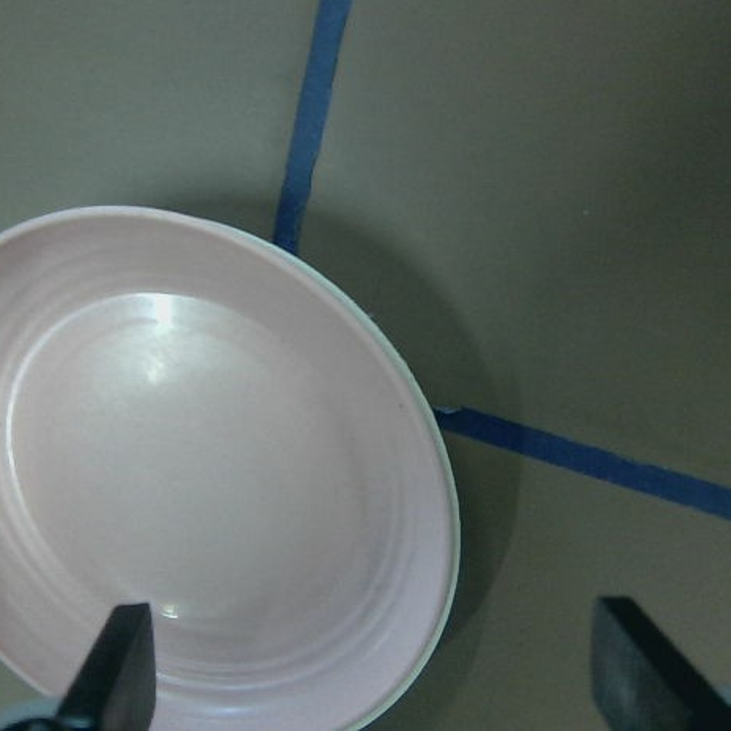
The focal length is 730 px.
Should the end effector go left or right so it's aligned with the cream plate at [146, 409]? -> Left.
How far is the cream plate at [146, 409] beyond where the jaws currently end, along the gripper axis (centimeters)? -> Approximately 11.3 cm.
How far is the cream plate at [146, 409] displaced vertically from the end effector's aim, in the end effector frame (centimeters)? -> 2.5 cm up.
